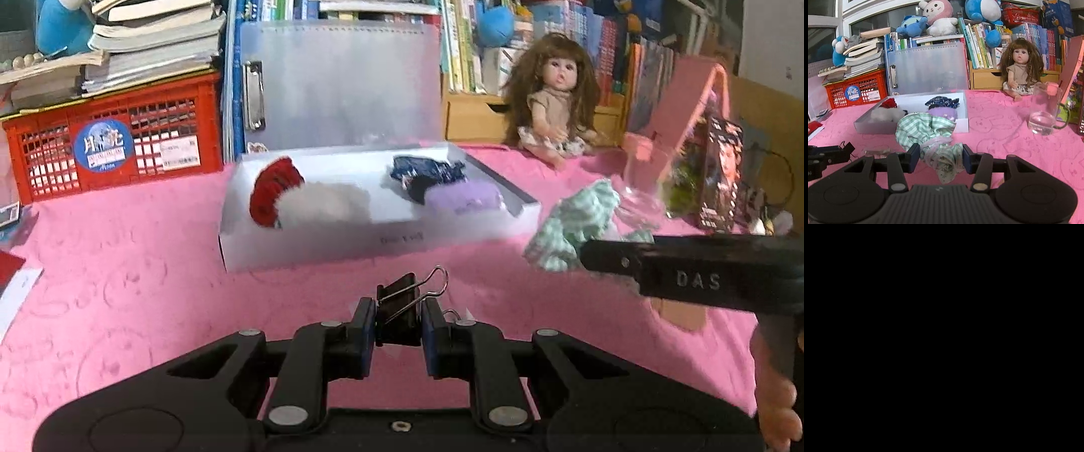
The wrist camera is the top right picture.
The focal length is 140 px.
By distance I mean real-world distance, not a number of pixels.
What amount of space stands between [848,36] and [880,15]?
0.257 metres

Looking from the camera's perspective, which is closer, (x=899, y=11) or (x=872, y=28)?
(x=899, y=11)

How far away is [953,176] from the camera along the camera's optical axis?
0.420 feet

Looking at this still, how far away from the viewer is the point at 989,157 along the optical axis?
0.296 feet

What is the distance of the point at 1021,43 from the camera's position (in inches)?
17.49

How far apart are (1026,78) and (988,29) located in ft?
0.953

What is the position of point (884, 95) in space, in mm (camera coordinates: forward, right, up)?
(582, -273, 73)

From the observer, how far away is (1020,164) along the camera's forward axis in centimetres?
7.7

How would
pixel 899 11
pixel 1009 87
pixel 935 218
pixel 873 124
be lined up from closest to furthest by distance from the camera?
1. pixel 935 218
2. pixel 873 124
3. pixel 1009 87
4. pixel 899 11

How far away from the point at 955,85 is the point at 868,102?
413 mm

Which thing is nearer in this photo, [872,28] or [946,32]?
[946,32]

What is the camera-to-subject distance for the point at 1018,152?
0.744ft

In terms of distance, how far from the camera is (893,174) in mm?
64

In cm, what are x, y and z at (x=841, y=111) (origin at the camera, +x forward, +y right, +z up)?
(54.0, -50.0, 0.3)

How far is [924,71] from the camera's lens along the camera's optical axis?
55.9 cm

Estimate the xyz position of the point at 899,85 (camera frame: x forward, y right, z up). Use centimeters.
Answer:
(56.1, -19.5, 11.0)

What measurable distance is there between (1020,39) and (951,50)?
292 millimetres

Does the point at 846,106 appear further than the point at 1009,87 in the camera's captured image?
Yes

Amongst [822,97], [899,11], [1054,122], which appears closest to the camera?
[1054,122]

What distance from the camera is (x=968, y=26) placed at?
55.0 centimetres

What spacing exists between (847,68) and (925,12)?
468mm

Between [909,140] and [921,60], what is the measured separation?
47.2cm

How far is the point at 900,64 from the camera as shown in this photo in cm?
54.3
